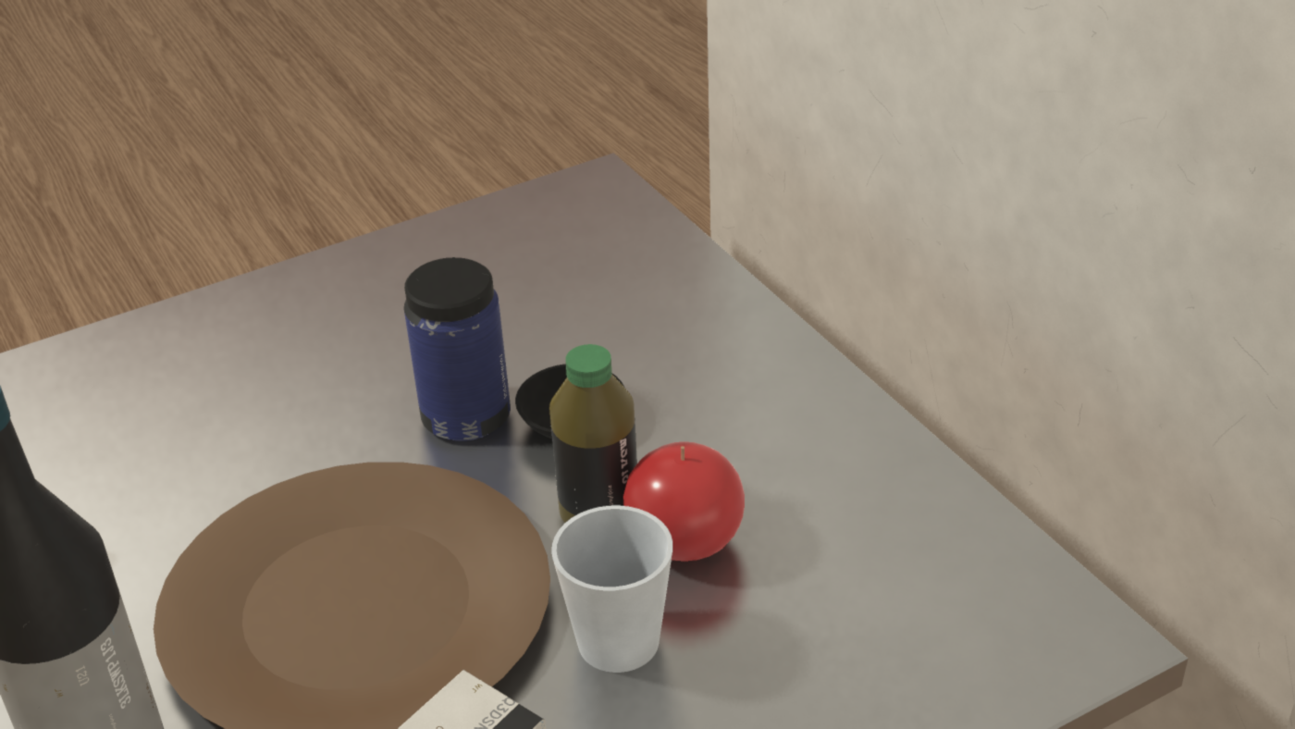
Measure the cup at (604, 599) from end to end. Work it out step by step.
Real size ~ 10.2 cm
Opposite edges: (594, 667), (618, 506)
Size in pixels = sqrt((618 - 594)**2 + (667 - 506)**2) = 163 px
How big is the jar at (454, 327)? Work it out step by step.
Real size ~ 13.5 cm
Opposite edges: (444, 258), (470, 439)
Size in pixels = sqrt((470 - 444)**2 + (439 - 258)**2) = 183 px
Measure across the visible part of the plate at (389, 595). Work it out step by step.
Real size ~ 25.8 cm
Opposite edges: (159, 595), (548, 595)
Size in pixels = 548 - 159 = 389 px
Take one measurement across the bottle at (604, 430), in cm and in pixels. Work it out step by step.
Real size ~ 5.5 cm
Opposite edges: (552, 435), (634, 428)
Size in pixels = sqrt((634 - 552)**2 + (435 - 428)**2) = 82 px
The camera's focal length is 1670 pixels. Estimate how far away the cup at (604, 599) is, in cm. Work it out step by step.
Distance from the camera = focal length * real size / size in pixels = 1670 * 10.2 / 163 = 104.5 cm
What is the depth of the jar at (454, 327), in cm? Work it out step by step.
Distance from the camera = focal length * real size / size in pixels = 1670 * 13.5 / 183 = 123.2 cm
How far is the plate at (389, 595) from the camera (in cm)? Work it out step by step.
Distance from the camera = focal length * real size / size in pixels = 1670 * 25.8 / 389 = 110.8 cm
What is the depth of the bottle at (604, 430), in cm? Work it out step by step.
Distance from the camera = focal length * real size / size in pixels = 1670 * 5.5 / 82 = 112.0 cm
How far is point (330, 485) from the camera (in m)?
1.190
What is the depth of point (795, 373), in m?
1.293
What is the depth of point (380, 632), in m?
1.088
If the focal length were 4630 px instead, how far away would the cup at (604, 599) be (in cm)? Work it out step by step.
Distance from the camera = focal length * real size / size in pixels = 4630 * 10.2 / 163 = 289.7 cm
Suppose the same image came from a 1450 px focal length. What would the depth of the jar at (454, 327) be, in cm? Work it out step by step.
Distance from the camera = focal length * real size / size in pixels = 1450 * 13.5 / 183 = 107.0 cm
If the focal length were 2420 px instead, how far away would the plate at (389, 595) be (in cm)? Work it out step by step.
Distance from the camera = focal length * real size / size in pixels = 2420 * 25.8 / 389 = 160.5 cm
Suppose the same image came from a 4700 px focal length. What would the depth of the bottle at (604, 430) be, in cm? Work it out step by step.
Distance from the camera = focal length * real size / size in pixels = 4700 * 5.5 / 82 = 315.2 cm
